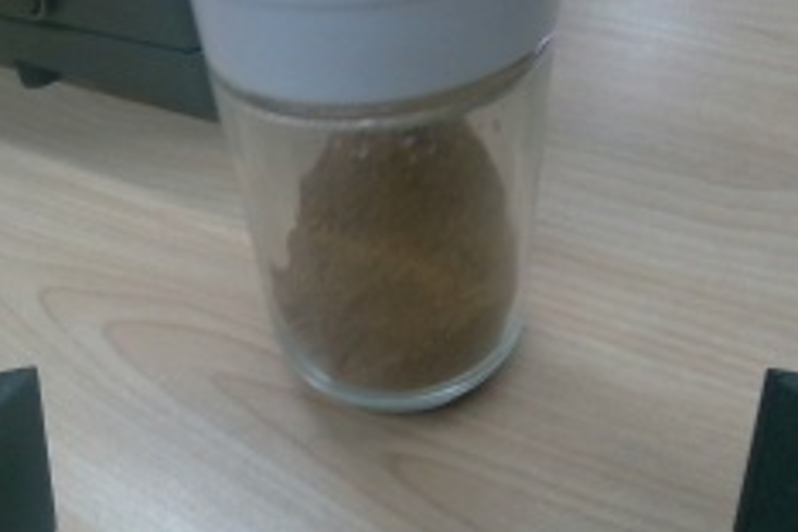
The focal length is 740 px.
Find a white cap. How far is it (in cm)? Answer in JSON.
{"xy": [346, 18], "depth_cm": 9.3}
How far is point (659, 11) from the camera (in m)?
0.27
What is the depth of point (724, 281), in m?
0.18
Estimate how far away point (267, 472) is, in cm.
15.6
